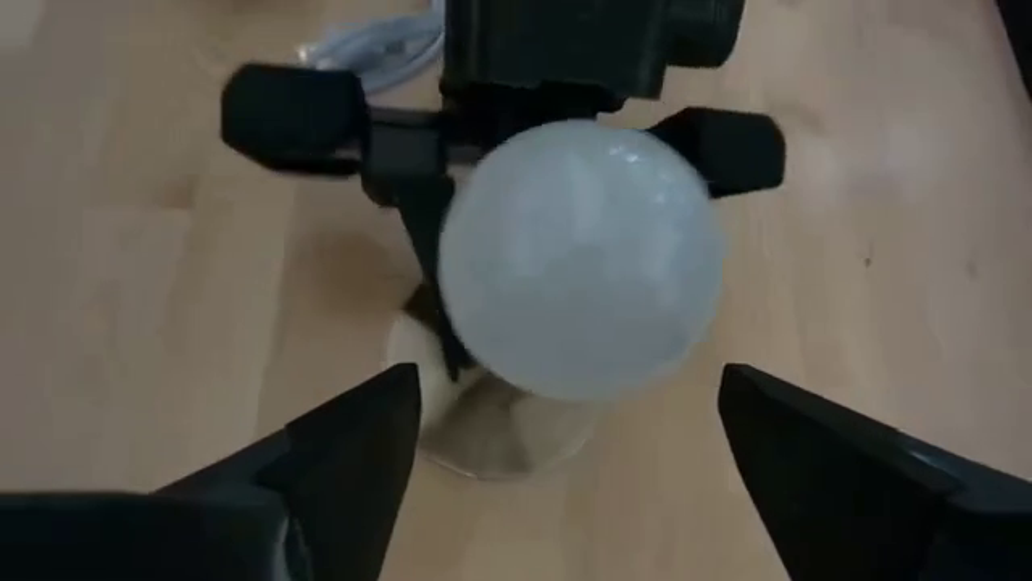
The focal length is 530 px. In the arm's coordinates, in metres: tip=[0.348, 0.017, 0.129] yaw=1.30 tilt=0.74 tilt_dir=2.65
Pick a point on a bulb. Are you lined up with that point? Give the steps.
Bulb: pixel (576, 257)
Where the gripper would land, going straight down: (488, 437)
Error right in the picture ≈ -0.004 m
Error up in the picture ≈ 0.019 m
Picture right, in the arm's axes = (cos(yaw), sin(yaw)) = (cos(1.30), sin(1.30)) = (0.267, 0.964)
Picture up, in the arm's axes = (-sin(yaw), cos(yaw)) = (-0.964, 0.267)
Move = error right × picture right + error up × picture up = -0.004 × (0.267, 0.964) + 0.019 × (-0.964, 0.267) = (-0.019, 0.001) m
New position = tip + move = (0.348, 0.017) + (-0.019, 0.001) = (0.329, 0.018) m
Length of the move = √((-0.019)² + 0.001²) = 0.019 m
Lined up (within 0.02 m)? 0.019 < 0.02, so yes
